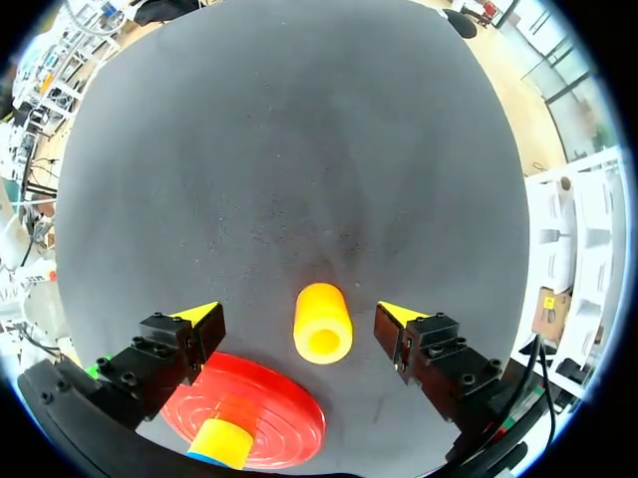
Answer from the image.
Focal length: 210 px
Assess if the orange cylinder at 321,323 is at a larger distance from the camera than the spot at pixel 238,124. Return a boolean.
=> False
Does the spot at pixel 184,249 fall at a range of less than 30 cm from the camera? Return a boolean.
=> True
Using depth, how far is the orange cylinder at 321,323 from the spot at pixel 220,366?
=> Approximately 10.0 cm
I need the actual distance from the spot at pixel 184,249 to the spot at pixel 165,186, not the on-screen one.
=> Approximately 5.6 cm
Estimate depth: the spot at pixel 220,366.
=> Approximately 12.1 cm
